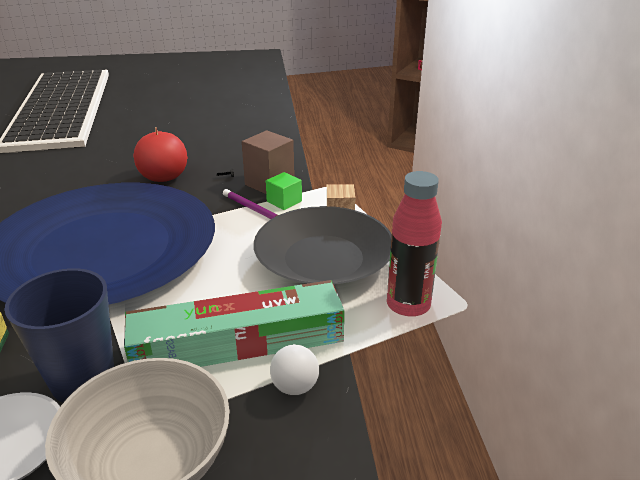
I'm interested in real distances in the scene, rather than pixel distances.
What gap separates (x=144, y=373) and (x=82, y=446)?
2.70 inches

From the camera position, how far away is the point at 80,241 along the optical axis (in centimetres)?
69.6

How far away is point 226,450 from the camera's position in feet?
1.508

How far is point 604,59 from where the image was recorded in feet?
2.332

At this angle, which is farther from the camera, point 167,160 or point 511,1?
point 511,1

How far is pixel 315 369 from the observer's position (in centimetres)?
49.0

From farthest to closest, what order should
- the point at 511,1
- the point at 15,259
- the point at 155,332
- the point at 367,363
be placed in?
the point at 367,363, the point at 511,1, the point at 15,259, the point at 155,332

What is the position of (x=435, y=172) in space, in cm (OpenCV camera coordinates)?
(27.6, -16.1, 141.3)

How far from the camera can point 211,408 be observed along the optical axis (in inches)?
18.08

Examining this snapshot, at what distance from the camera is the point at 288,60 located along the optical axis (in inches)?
123.51

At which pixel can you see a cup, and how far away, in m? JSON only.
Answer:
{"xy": [69, 341], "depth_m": 0.452}

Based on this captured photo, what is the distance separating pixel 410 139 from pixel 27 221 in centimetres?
190.3

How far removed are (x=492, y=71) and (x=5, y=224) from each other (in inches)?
31.77

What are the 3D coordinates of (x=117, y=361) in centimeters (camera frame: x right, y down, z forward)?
(-18.5, 11.1, 54.0)

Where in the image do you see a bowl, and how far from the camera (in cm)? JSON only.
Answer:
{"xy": [140, 424], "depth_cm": 47.2}

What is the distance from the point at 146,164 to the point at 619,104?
59.3 centimetres

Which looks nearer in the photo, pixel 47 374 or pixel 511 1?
pixel 47 374

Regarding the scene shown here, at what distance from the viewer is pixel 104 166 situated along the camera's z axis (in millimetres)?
872

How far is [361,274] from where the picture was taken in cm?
62.4
